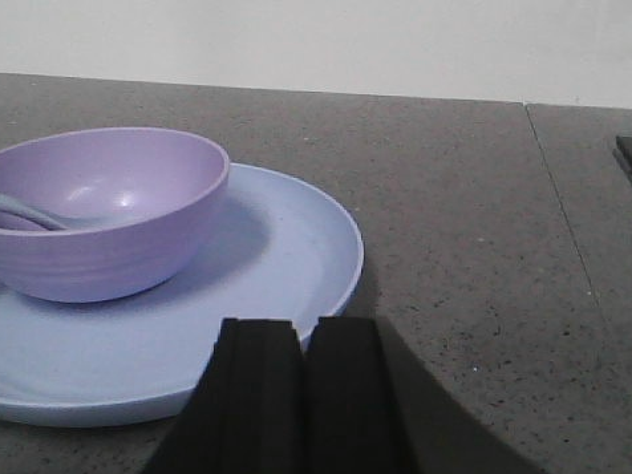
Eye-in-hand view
Query: Looking at this photo, what's the depth of the spot at pixel <555, 268>?
Result: 36.5 cm
Query: From the camera, how far is the spot at pixel <272, 13>?
Result: 63.7 cm
Query: Which is nearer to us in this shot, the spot at pixel <385, 69> or the spot at pixel <44, 454>?
Result: the spot at pixel <44, 454>
Query: Can you tell how far the spot at pixel <440, 388> is from the camera?
Result: 9.3 cm
Query: Pick the farther one: the spot at pixel <300, 136> or the spot at pixel <276, 438>.
Result: the spot at pixel <300, 136>
Query: Straight-line distance, the spot at pixel <440, 388> to the spot at pixel <385, 69>?
Result: 58.4 cm
Query: The spot at pixel <276, 438> is how far from the spot at pixel <272, 13>?
Result: 60.8 cm
